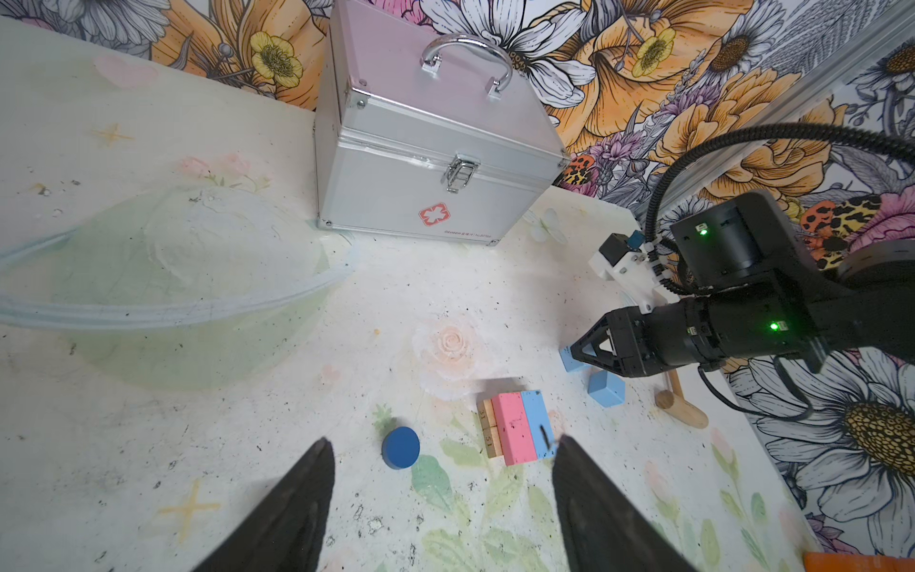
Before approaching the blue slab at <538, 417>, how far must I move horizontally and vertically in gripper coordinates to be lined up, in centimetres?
9.8 cm right, 18.4 cm down
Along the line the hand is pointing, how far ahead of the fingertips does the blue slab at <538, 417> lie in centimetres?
17.3 cm
